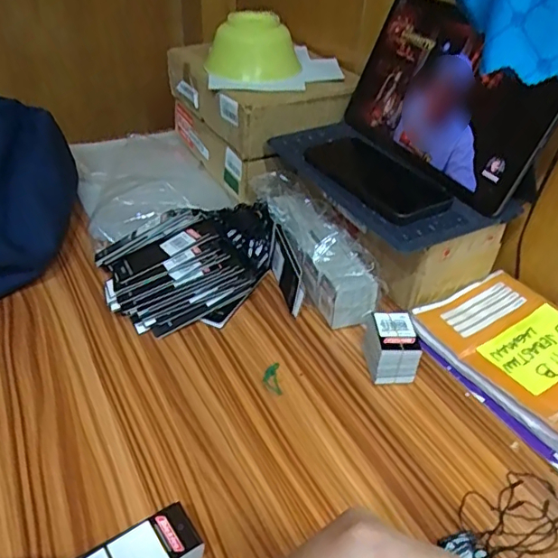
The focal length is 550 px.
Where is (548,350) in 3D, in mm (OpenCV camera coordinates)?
(268, 71, 542)

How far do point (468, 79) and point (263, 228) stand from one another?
275mm

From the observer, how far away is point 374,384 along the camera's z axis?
52.5 cm

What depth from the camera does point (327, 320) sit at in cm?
57.8

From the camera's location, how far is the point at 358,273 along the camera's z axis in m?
0.56

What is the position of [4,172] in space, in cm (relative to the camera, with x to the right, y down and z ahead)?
(-35.1, -13.6, 69.8)

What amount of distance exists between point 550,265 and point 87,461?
1.665 feet

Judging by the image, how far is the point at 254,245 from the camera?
63.3 centimetres

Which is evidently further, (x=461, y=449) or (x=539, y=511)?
(x=461, y=449)

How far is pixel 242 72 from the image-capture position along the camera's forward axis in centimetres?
73.3

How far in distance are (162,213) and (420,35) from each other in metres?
0.38

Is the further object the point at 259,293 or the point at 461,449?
the point at 259,293

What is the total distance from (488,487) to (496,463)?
2.6 centimetres

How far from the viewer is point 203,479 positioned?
0.44m

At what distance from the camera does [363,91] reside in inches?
27.88

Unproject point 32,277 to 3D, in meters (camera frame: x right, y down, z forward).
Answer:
(-0.277, -0.002, 0.612)

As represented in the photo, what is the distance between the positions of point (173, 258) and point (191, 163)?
307 mm

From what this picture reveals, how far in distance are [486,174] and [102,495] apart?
46.5cm

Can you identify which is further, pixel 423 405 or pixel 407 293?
pixel 407 293

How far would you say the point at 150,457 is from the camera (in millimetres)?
453

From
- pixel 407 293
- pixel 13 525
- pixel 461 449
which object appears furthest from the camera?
pixel 407 293

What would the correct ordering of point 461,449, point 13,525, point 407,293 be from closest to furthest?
point 13,525 → point 461,449 → point 407,293

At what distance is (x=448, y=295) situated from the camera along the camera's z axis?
1.998ft
